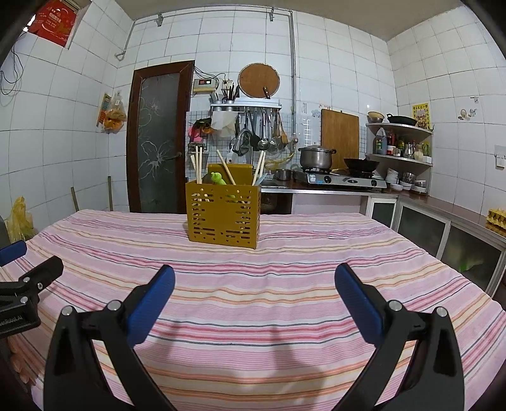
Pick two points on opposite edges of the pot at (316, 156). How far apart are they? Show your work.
Actual size ≈ 24.1 cm
Opposite edges: (299, 157), (332, 159)
Size in the image = √((332 - 299)² + (159 - 157)²) = 33 px
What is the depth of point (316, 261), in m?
0.332
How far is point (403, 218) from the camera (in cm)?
120.3
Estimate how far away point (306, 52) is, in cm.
143.9
